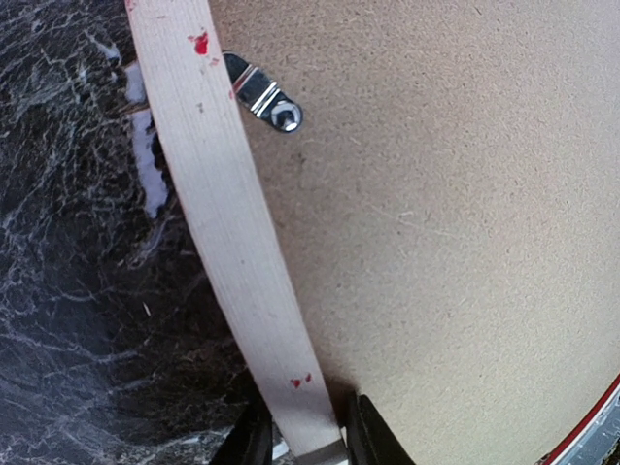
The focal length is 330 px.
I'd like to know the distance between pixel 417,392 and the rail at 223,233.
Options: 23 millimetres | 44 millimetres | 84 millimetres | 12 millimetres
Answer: 84 millimetres
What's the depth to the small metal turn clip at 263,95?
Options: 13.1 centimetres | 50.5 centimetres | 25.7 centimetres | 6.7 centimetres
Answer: 6.7 centimetres
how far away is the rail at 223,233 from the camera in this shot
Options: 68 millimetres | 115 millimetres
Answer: 68 millimetres
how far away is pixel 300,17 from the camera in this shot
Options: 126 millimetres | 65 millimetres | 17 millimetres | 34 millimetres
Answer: 65 millimetres
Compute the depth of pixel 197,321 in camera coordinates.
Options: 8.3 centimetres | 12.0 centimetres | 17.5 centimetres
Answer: 8.3 centimetres
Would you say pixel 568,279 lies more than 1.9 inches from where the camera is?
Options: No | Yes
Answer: Yes
